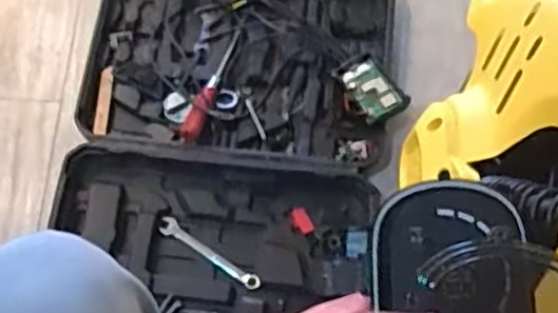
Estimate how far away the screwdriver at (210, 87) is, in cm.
99.8
